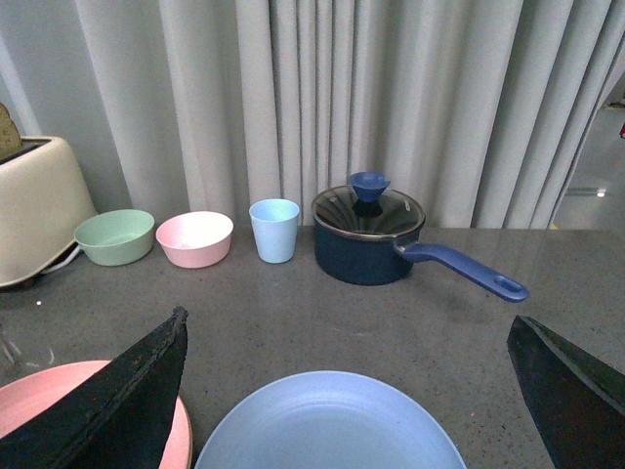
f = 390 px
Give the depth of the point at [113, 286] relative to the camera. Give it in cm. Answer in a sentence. Measured from the camera, the point at [113, 286] is 55.8 centimetres away.
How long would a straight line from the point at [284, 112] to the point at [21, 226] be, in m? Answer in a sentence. The segment joining the point at [284, 112] and the point at [21, 226] has a length of 0.412 metres.
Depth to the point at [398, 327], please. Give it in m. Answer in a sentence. Along the camera's viewing axis, the point at [398, 327] is 0.492 metres out.
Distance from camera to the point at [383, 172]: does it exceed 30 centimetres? Yep.
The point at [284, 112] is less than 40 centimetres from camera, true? Nope.
